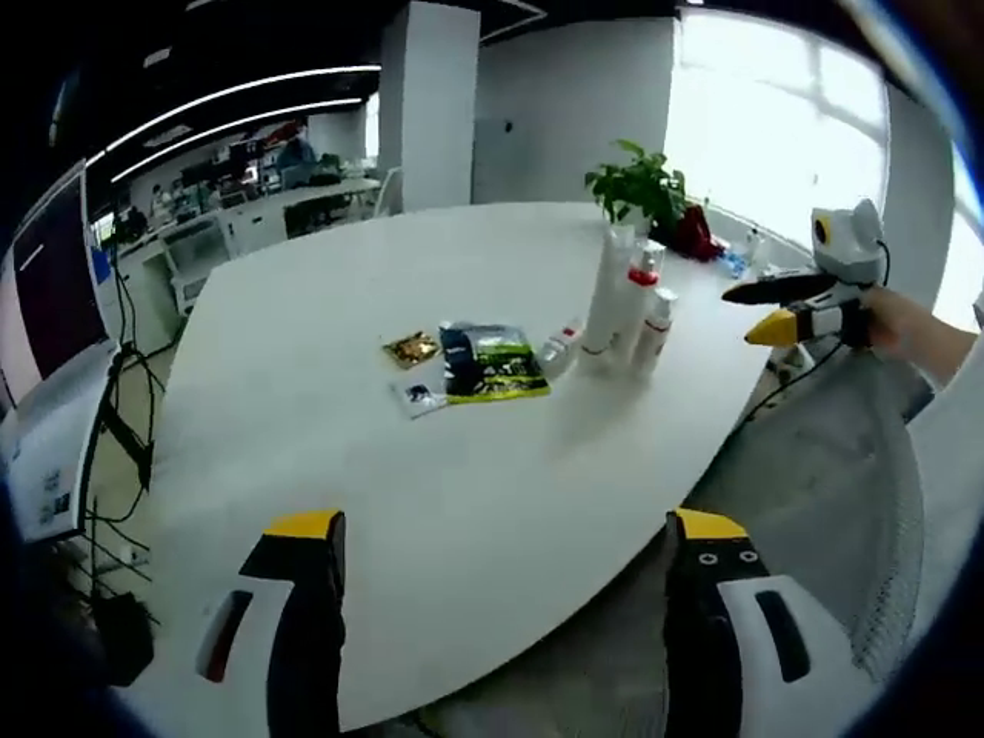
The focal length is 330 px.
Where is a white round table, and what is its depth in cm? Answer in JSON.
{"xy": [308, 385], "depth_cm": 35.4}
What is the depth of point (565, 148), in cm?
252.3
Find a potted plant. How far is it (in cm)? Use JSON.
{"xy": [637, 177], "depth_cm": 85.4}
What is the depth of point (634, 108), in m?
1.859
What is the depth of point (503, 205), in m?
1.291
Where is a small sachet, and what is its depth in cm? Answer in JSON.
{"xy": [415, 398], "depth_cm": 35.0}
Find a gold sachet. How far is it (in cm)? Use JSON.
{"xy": [408, 348], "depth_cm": 42.2}
